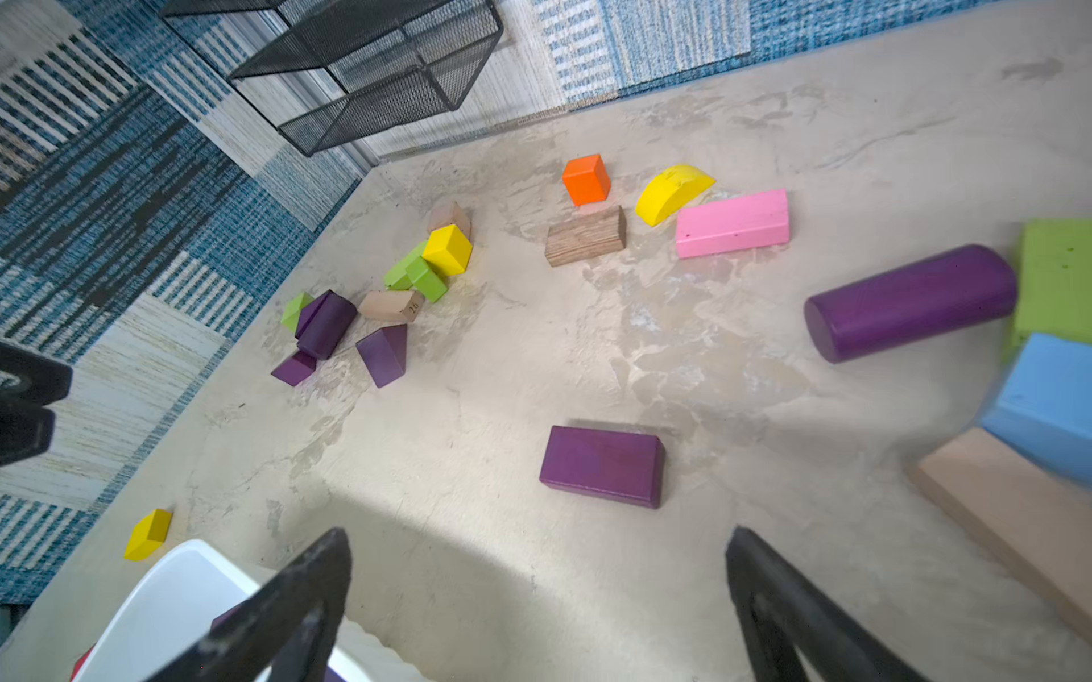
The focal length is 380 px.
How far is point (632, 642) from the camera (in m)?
0.160
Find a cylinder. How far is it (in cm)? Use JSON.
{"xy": [950, 292], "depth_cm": 14.8}
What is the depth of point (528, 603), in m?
0.186
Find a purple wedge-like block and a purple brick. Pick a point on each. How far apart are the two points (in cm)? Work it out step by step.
Purple wedge-like block: pixel (381, 349), depth: about 32.1 cm
Purple brick: pixel (608, 465), depth: about 18.7 cm
Offset in the image plane: about 17.3 cm
Depth offset = 32.1 - 18.7 = 13.4 cm
Distance = sqrt(offset in the image plane^2 + depth offset^2) = sqrt(17.3^2 + 13.4^2) = 21.9 cm
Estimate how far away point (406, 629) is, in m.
0.208
